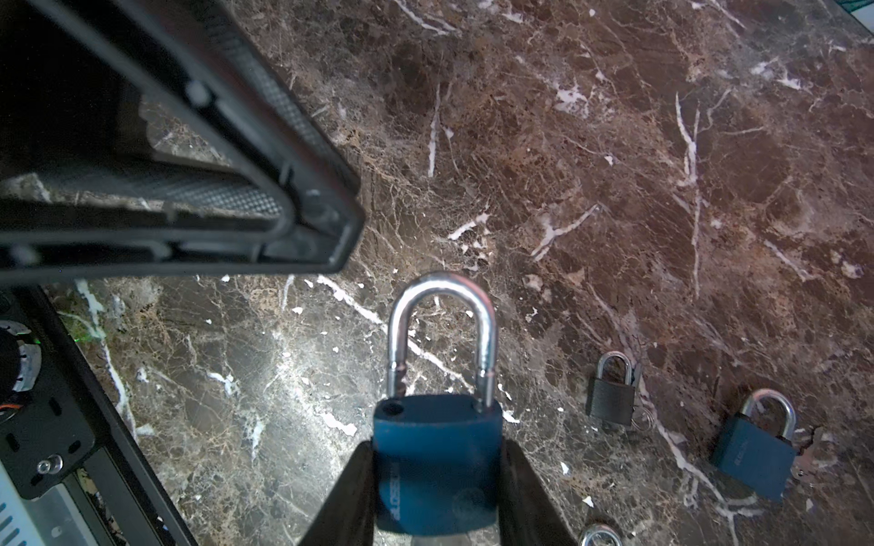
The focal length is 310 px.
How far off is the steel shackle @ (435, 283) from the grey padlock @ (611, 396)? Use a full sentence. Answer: The actual distance between the grey padlock @ (611, 396) and the steel shackle @ (435, 283) is close to 214 mm.
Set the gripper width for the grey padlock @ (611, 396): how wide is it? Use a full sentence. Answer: From the image, the width of the grey padlock @ (611, 396) is estimated at 33 mm.
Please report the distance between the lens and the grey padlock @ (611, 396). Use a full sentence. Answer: The picture puts the grey padlock @ (611, 396) at a depth of 233 mm.
